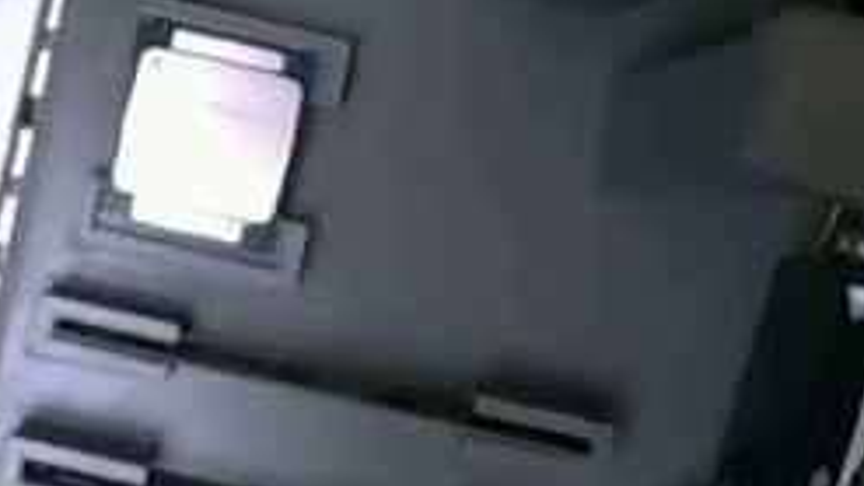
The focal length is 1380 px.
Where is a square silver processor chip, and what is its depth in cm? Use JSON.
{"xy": [215, 110], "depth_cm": 34.3}
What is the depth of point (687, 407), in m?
0.356
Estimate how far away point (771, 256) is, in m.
0.355
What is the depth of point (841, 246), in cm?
30.6
